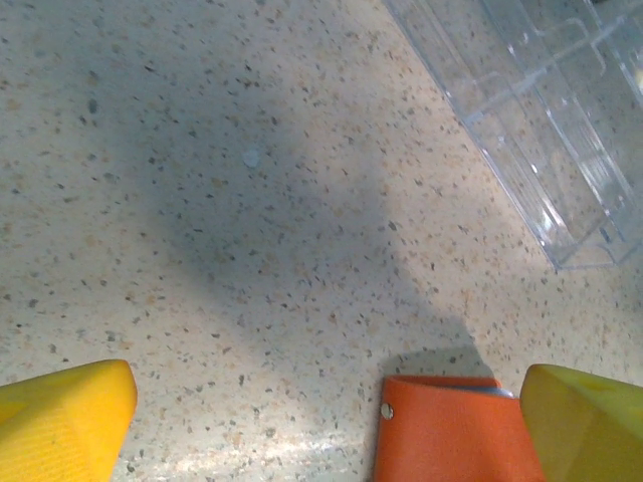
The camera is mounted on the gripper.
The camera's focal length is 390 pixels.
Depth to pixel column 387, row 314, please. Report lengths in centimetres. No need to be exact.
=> approx. 19 centimetres
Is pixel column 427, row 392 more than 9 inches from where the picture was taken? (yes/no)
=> no
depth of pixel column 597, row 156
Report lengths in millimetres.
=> approx. 229 millimetres
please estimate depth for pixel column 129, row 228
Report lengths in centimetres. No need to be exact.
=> approx. 15 centimetres
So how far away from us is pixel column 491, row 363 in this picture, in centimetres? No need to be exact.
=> approx. 20 centimetres
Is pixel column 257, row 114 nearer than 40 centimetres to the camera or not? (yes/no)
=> yes
